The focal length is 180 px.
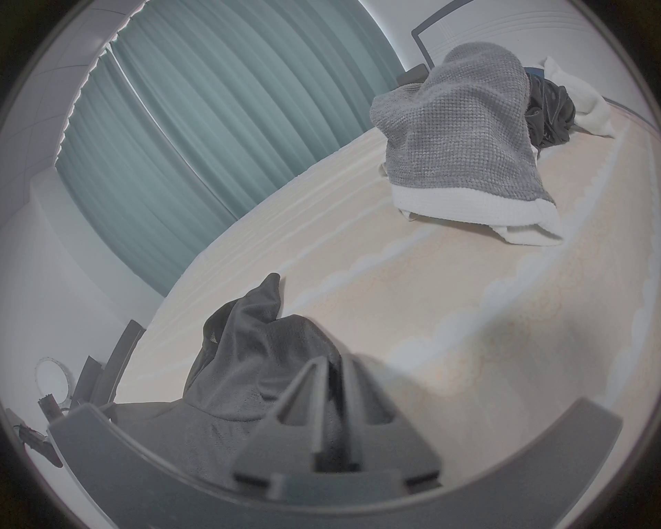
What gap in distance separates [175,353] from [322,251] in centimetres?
30.4

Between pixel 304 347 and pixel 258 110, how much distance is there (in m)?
1.44

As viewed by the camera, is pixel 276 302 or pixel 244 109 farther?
pixel 244 109

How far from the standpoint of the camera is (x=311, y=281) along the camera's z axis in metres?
0.16

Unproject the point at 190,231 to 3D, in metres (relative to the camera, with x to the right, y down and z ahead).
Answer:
(-1.281, -0.308, 1.365)

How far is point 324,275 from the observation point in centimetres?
15.6

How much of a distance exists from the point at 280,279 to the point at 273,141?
128.5 centimetres

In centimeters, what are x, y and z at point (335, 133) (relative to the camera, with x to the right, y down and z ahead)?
(4.1, -92.6, 108.1)

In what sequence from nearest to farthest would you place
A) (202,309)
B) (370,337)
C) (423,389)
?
(423,389), (370,337), (202,309)

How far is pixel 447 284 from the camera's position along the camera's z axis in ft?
0.29

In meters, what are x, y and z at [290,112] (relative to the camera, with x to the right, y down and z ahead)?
(-0.268, -1.025, 0.962)

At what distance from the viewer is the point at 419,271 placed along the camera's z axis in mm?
106

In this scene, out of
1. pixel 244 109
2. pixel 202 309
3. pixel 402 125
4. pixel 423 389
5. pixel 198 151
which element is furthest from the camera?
pixel 198 151

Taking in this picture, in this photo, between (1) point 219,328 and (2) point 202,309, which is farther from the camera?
(2) point 202,309

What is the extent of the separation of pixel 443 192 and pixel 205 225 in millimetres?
1746

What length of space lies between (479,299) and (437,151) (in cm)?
10.4

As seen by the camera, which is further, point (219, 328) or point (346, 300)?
point (219, 328)

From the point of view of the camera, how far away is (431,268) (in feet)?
0.34

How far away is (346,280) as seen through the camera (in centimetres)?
13.7

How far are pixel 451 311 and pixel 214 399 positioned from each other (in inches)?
6.41

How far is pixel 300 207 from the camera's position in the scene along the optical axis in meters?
0.36

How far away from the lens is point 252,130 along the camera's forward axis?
3.267 feet

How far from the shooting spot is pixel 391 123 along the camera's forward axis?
0.13 m
